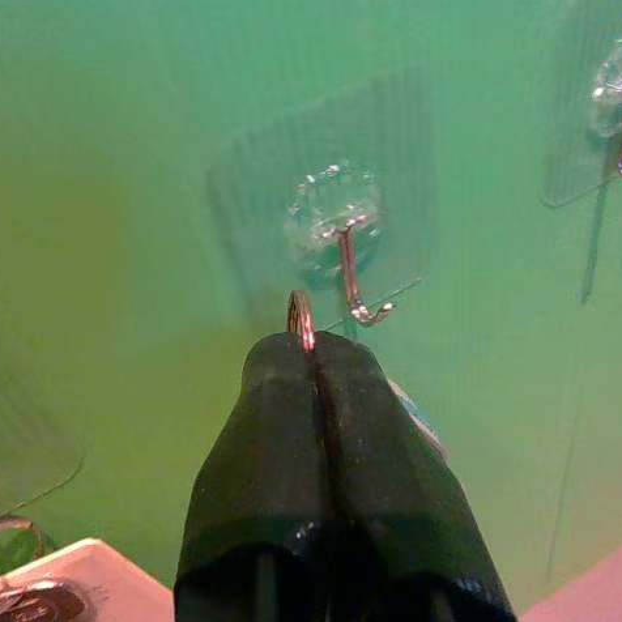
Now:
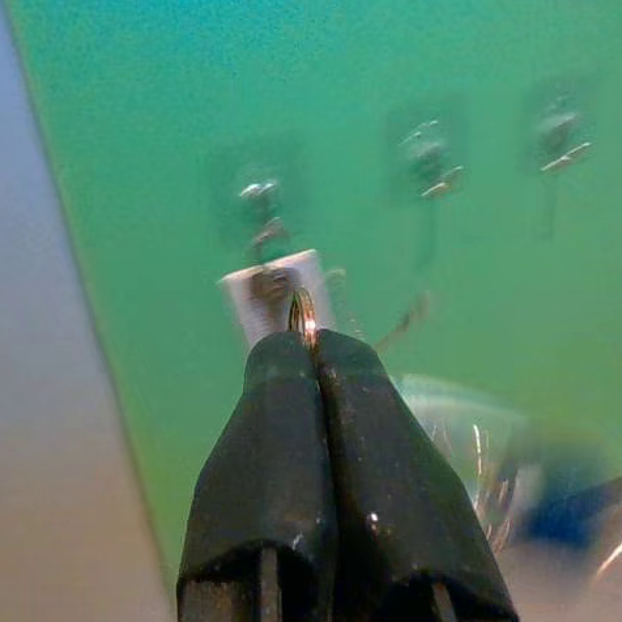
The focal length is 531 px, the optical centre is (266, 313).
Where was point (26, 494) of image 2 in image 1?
out of view
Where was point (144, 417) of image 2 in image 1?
out of view
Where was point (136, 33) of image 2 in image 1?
out of view
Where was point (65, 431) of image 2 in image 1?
out of view
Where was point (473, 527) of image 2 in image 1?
on the gripper
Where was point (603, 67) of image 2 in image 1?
out of view
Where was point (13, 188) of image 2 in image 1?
out of view
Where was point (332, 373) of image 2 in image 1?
on the gripper
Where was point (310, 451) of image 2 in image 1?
on the gripper
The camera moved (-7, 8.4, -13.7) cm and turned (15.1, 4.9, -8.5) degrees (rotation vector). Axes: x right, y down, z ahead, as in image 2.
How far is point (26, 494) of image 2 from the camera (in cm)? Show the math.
Match in image 1: out of view, so can't triangulate
Depth by eye ≈ 25.3 cm
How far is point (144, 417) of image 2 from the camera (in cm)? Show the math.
Match in image 1: out of view, so can't triangulate
Depth by eye ≈ 25.3 cm
